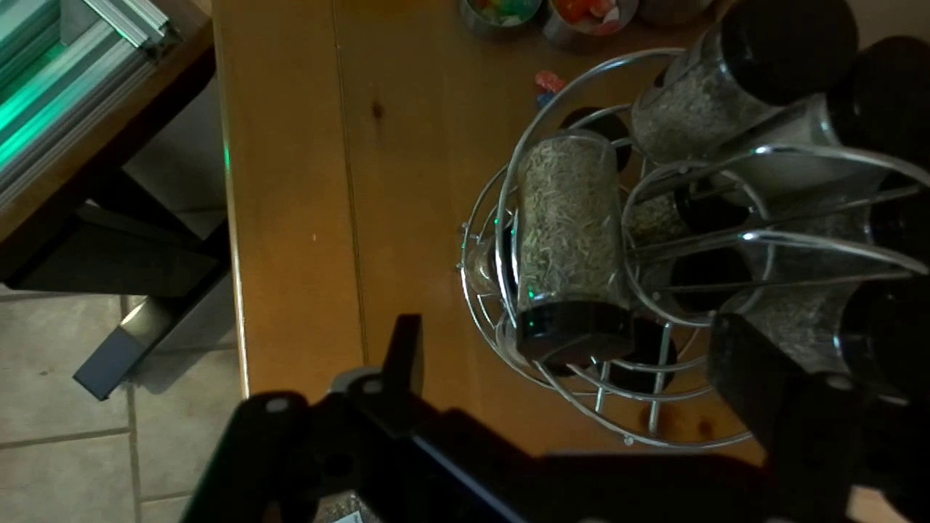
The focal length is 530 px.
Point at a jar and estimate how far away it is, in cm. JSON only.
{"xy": [572, 317], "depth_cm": 19.2}
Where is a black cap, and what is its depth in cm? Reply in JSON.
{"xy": [789, 38], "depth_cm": 17.9}
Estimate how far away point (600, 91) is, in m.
0.41
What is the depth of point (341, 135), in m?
0.39
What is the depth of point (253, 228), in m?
0.38
